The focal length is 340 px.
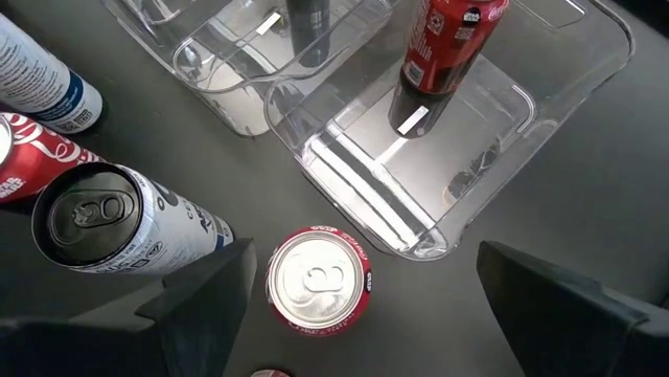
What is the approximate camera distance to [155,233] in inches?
7.03

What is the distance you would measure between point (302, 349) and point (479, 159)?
0.251 m

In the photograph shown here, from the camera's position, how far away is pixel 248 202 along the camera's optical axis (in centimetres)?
33.3

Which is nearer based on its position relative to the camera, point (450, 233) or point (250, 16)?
point (450, 233)

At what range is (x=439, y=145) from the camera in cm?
35.1

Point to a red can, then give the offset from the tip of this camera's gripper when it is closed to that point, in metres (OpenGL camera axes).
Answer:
(317, 282), offset (-0.021, -0.034, -0.084)

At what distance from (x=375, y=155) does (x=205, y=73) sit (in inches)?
8.15

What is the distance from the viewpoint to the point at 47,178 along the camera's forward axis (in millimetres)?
236

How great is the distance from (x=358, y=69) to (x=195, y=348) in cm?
34.9

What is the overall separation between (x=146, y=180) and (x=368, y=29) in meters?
0.304

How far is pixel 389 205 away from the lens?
334 mm

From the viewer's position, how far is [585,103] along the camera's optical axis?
0.363 meters

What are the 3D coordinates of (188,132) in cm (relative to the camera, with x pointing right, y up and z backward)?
(-15.4, 6.0, -35.2)

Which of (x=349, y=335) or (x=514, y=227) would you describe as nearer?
(x=349, y=335)

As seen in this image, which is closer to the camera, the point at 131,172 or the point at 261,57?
the point at 131,172

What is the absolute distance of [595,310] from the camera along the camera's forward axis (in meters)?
0.064

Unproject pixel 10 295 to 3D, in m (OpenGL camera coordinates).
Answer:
(-0.299, -0.097, -0.308)

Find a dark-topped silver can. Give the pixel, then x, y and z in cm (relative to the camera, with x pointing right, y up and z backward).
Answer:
(90, 219), at (-12.3, -1.5, -16.8)

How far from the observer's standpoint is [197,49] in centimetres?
37.7
